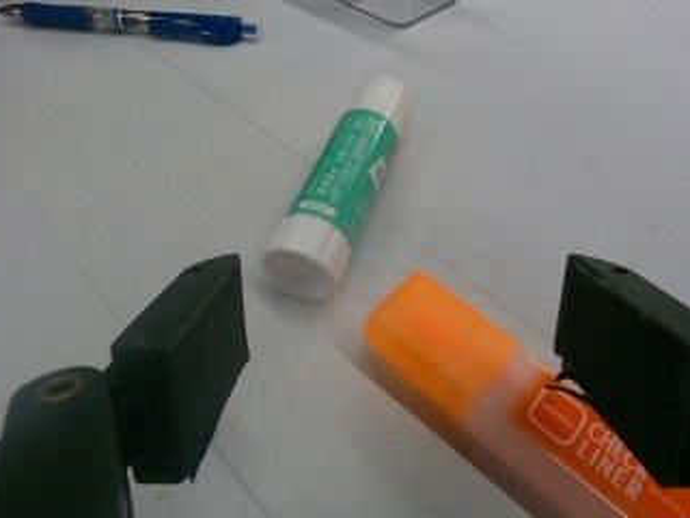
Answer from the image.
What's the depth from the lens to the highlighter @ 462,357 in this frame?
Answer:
122 millimeters
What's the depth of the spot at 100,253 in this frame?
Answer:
168 millimeters
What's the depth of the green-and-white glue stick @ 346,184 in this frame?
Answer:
153 millimeters
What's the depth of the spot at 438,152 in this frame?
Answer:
200 millimeters
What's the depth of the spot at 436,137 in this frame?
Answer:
207 millimeters
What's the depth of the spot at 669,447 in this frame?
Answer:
68 millimeters
